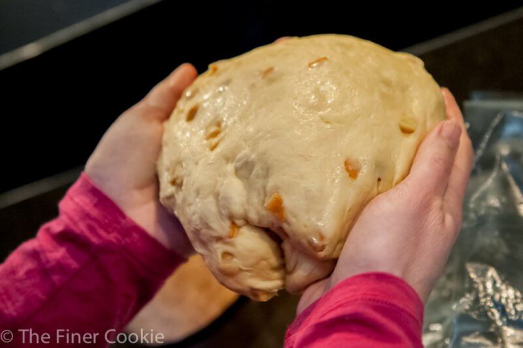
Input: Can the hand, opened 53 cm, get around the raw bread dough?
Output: Yes
